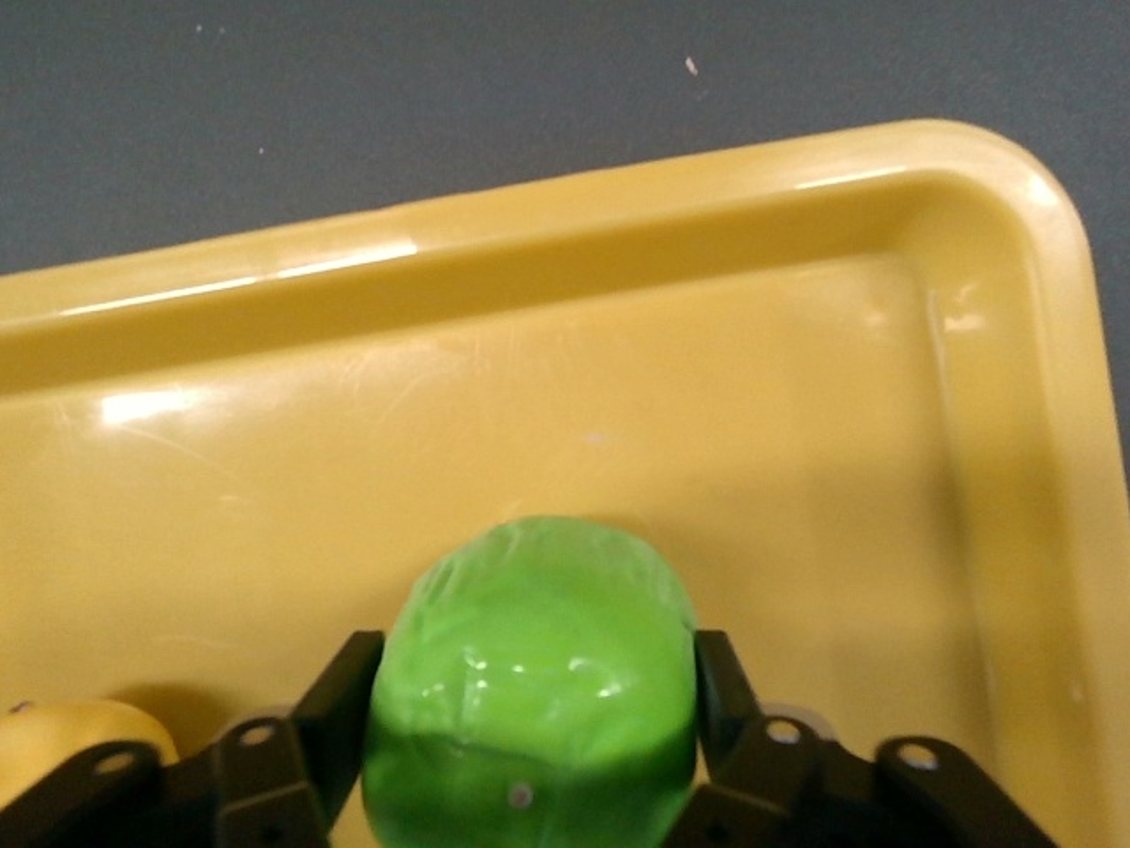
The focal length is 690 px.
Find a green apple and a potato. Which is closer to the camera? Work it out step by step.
Green apple: at (530, 681), depth ~ 12.0 cm
Potato: at (71, 728), depth ~ 15.2 cm
Depths: 12.0 < 15.2
Closer: green apple
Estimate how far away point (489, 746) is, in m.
0.118
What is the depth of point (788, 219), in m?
0.165
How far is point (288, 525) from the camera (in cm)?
17.8
